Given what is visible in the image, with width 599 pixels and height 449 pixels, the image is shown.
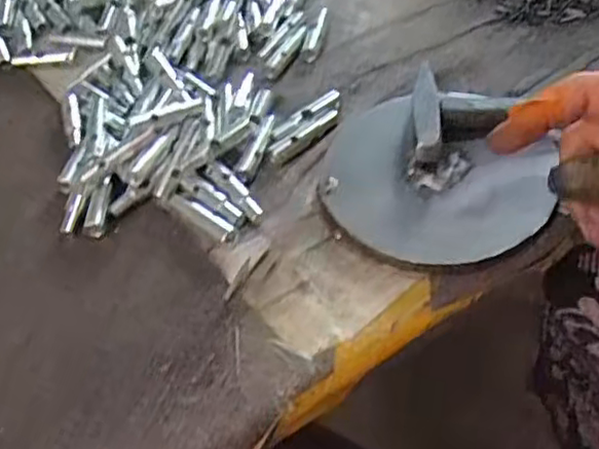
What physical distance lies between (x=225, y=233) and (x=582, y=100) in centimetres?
19.2

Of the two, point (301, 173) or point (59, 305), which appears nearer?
point (59, 305)

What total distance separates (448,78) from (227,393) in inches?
9.48

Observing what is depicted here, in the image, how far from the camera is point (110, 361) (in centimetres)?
33.6

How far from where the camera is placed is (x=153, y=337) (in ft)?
1.127

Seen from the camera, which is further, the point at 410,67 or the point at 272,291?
the point at 410,67

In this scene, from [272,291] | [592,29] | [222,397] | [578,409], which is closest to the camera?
[222,397]

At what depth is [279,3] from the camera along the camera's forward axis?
0.500 meters

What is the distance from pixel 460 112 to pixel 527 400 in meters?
0.480

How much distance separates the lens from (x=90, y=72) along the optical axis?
19.27 inches

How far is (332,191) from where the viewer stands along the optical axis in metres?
0.375

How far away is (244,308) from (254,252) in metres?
0.033

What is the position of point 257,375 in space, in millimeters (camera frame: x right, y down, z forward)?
(-20, 70, 320)

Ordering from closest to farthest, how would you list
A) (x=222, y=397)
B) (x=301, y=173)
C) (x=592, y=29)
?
(x=222, y=397)
(x=301, y=173)
(x=592, y=29)

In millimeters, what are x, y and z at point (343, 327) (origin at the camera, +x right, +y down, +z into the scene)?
(21, 49, 328)

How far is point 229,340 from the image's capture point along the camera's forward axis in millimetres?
334

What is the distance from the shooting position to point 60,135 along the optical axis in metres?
0.456

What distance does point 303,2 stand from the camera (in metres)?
0.504

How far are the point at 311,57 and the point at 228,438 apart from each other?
0.895 feet

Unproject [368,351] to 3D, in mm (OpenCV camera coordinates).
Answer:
(33, 60, 322)

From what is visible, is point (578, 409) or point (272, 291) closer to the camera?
point (272, 291)

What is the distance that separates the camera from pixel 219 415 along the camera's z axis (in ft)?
1.019

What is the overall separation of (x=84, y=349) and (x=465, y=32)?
1.048 feet
